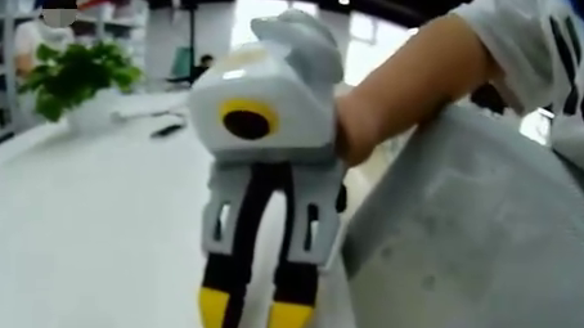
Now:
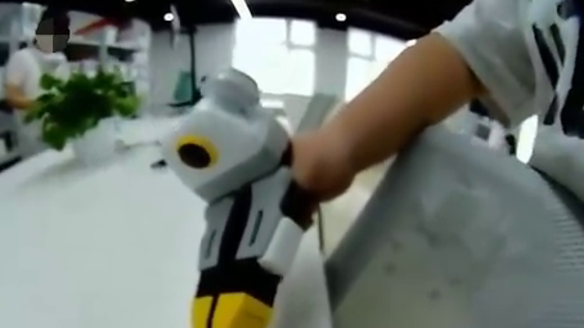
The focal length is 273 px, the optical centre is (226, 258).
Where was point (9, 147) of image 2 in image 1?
[2, 124]
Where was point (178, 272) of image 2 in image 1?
[181, 243]
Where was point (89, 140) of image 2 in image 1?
[85, 112]
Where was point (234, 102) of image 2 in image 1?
moved
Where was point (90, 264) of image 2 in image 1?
[86, 235]
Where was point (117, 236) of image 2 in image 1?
[115, 206]
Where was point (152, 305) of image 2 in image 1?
[154, 278]
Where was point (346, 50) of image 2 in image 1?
[348, 34]
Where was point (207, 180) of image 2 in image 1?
moved
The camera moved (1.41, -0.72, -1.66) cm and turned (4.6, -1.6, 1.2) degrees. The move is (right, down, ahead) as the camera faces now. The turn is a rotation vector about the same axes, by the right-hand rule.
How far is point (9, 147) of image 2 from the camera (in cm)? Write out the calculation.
Same point in image 1: (2, 124)
Lens distortion: too large to triangulate
Estimated depth ≈ 185.2 cm
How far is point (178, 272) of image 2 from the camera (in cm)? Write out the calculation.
Same point in image 1: (181, 243)
Lens distortion: small
With the camera's turn undone = (181, 243) rotated by (-4.6, 1.6, -1.2) degrees = (189, 266)
Parallax in x = 189 - 178 = 11 px
Pixels from centre = 189 - 226 = -37 px
Depth = (focal length × move right - pixels from centre × move ahead) / parallax = (273 × 1.41 - (-37) × (-1.66)) / 11 = (384.93 - 61.42) / 11 = 323.51 / 11 = 29.4 cm
